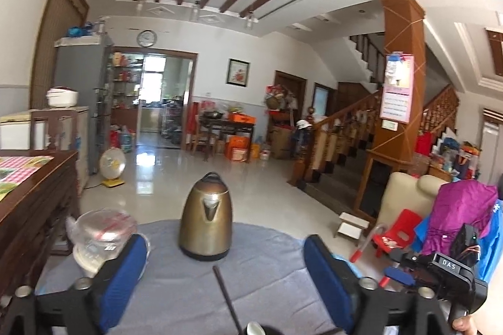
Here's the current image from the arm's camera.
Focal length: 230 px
Query: Determine the physical width of the brass-coloured kettle. Measure in meters. Answer in JSON.
Result: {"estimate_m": 0.13}
Query: how far away is the staircase at (x=327, y=171) from the camera in this shot
Measure in meters. Answer in JSON.
Result: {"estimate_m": 3.27}
Query: How far away does the brass-coloured kettle sit from the point where this was shot (meters)? Answer in JSON.
Result: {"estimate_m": 0.57}
